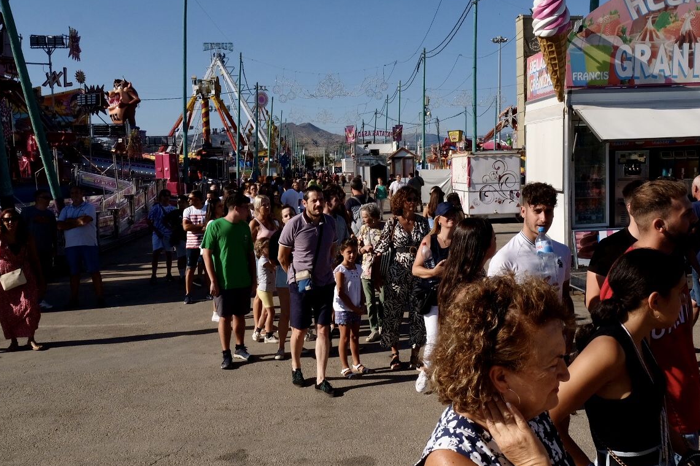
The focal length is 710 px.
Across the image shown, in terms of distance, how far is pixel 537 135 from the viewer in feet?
39.1

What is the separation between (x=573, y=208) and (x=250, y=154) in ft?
170

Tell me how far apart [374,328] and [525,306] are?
6.37m

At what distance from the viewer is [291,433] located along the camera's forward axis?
5.18m

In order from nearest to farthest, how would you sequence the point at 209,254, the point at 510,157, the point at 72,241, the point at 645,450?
the point at 645,450 < the point at 209,254 < the point at 72,241 < the point at 510,157

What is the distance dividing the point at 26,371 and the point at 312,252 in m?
3.17

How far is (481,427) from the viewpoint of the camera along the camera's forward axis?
5.24 feet

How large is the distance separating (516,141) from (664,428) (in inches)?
1093

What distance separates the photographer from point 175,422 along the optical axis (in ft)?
18.2

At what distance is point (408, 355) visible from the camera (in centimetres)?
737

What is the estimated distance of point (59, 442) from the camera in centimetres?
521

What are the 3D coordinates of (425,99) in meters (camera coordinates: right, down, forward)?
(5.58, -9.76, 52.00)

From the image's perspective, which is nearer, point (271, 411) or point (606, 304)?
point (606, 304)

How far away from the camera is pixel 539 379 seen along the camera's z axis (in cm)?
164

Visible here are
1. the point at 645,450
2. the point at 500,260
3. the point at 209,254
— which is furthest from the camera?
the point at 209,254

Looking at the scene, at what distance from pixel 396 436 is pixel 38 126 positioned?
12.6m

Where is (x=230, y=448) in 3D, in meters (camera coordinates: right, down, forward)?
(-0.81, 1.48, 4.94)

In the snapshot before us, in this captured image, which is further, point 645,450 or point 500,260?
point 500,260

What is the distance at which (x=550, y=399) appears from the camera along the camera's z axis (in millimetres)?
1655

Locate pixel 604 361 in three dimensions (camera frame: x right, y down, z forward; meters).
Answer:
(0.80, 0.41, 2.20)

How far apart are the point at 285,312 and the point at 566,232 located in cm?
530

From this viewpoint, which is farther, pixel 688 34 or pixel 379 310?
pixel 688 34

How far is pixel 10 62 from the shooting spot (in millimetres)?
29558
